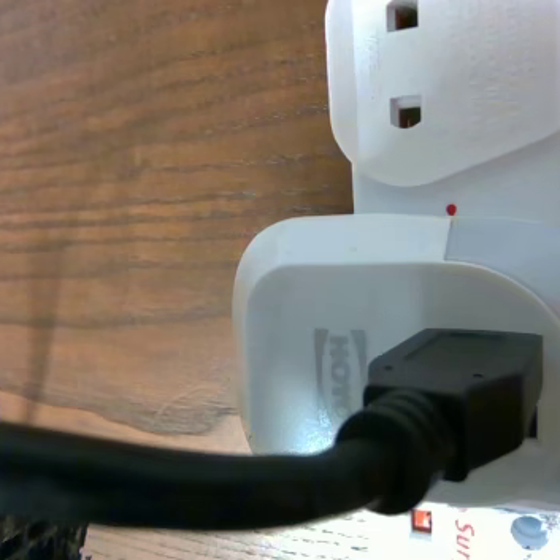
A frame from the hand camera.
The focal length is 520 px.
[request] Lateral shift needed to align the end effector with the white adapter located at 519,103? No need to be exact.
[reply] It comes to 3 cm right.
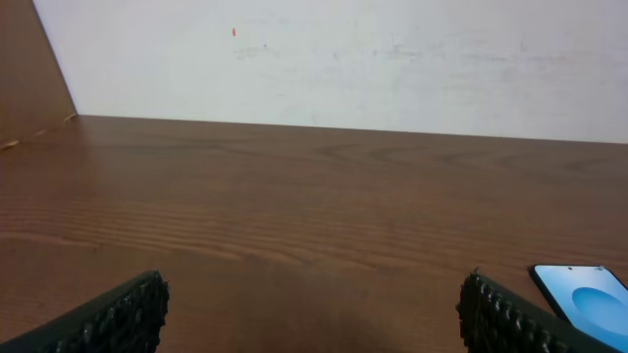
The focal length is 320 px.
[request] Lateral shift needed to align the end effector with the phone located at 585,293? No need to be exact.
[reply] It comes to 25 cm right.
